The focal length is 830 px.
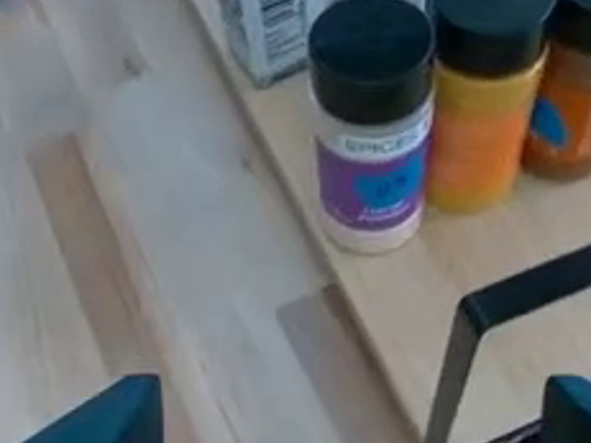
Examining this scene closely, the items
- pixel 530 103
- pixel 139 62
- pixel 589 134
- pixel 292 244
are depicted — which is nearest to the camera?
pixel 530 103

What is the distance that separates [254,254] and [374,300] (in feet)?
0.298

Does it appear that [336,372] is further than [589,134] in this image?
Yes

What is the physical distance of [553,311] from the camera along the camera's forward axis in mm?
353

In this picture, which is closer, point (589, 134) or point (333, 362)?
point (589, 134)

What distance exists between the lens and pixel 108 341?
1.346 feet

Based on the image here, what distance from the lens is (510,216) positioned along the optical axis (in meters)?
0.379

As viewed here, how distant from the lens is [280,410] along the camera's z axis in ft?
1.262

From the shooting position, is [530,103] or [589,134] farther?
[589,134]

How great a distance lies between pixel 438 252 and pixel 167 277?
14.3 centimetres

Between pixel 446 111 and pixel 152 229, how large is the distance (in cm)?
18.6

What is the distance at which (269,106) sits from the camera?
427 millimetres

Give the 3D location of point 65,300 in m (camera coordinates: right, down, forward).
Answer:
(-0.119, 0.041, 0.425)

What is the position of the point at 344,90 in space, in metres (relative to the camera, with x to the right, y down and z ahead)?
(0.017, -0.045, 0.289)

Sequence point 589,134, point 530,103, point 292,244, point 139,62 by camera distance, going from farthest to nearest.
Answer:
point 139,62, point 292,244, point 589,134, point 530,103

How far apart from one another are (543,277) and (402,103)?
102 mm

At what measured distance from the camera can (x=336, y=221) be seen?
358 millimetres

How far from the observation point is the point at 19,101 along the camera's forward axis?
50.4 centimetres

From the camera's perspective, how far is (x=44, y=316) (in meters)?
0.421

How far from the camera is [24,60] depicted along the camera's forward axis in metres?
0.523

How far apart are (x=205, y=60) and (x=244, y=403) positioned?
0.728 feet

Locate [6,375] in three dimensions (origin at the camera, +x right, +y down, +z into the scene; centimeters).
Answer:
(-14.4, 7.7, 40.4)

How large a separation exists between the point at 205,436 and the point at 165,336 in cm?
5.7
